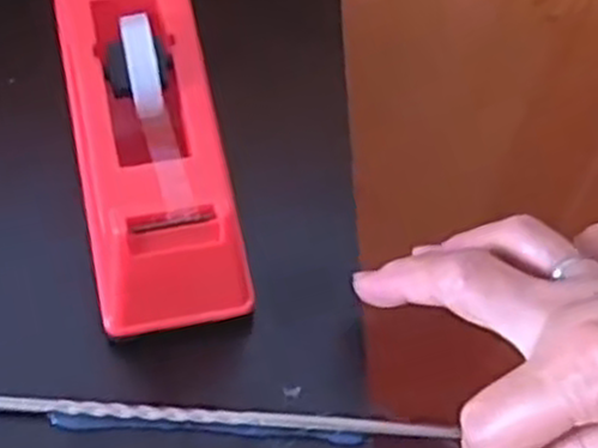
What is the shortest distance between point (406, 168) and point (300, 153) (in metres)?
0.360

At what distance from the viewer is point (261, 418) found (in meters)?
0.326

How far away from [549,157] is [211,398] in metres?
0.448

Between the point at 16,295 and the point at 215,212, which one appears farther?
the point at 16,295

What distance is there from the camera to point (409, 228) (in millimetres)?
774

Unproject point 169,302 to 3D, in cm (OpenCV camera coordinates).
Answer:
(-4.9, 3.0, 32.8)

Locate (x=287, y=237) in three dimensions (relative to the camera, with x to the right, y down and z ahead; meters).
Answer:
(-0.006, 0.006, 0.387)

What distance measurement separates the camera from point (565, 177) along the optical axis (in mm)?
702

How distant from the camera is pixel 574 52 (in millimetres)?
650

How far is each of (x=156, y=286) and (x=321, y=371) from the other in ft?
0.246

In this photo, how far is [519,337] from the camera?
0.978ft

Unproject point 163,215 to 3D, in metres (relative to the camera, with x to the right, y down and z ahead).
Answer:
(-0.048, -0.003, 0.303)

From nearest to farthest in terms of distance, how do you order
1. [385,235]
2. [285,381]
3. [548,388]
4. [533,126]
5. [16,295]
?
[548,388]
[285,381]
[16,295]
[533,126]
[385,235]

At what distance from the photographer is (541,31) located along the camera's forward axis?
0.655 metres

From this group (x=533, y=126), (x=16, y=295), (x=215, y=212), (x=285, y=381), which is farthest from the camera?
(x=533, y=126)

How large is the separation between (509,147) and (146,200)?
0.462 metres

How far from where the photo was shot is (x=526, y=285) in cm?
30.1

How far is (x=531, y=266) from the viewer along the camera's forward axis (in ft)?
1.026

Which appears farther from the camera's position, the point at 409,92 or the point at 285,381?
the point at 409,92

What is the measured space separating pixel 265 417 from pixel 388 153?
0.459m

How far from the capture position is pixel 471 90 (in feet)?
2.307

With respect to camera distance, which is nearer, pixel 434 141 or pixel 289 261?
pixel 289 261

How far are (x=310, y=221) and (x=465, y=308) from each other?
0.102m
